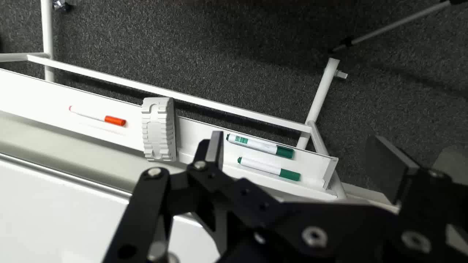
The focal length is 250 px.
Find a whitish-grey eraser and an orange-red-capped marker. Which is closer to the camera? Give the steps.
Whitish-grey eraser: pixel (157, 130), depth ~ 49.5 cm
Orange-red-capped marker: pixel (99, 117), depth ~ 57.8 cm
Depths: 49.5 < 57.8
Answer: whitish-grey eraser
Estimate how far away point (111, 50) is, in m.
1.24
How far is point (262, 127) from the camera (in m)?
1.22
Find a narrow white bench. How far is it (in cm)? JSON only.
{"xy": [33, 96], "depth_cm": 60.9}
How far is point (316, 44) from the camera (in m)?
1.06
